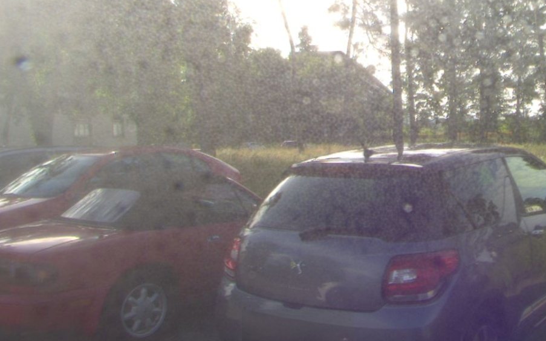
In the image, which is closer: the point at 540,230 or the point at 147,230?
the point at 540,230

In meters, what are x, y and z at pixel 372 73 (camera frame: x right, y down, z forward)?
(10.35, -9.70, 60.64)

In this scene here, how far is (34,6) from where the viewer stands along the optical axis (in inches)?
570

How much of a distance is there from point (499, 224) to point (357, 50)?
57.4 meters

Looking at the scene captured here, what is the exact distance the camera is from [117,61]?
1492 centimetres

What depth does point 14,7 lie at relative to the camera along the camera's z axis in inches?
561

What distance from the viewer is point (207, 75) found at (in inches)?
728

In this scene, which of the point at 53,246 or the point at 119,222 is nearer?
the point at 53,246

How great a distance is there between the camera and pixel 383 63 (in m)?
57.2

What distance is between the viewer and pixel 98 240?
4644 millimetres

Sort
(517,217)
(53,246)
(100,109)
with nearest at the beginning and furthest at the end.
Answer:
1. (517,217)
2. (53,246)
3. (100,109)

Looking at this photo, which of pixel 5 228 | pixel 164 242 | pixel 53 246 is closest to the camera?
pixel 53 246

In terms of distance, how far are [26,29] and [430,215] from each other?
1677 cm

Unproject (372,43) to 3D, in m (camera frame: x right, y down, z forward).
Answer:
(9.92, -12.24, 58.21)

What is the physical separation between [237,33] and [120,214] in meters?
12.1

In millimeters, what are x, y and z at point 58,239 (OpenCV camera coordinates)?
(-1488, 469, 4653)

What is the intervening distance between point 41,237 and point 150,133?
86.8 feet

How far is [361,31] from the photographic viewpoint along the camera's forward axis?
6118 cm

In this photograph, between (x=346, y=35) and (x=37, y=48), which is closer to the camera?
(x=37, y=48)

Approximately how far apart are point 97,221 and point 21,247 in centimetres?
59

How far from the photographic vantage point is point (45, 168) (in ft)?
24.9

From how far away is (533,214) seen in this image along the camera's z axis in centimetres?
369

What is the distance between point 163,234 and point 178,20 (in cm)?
1295
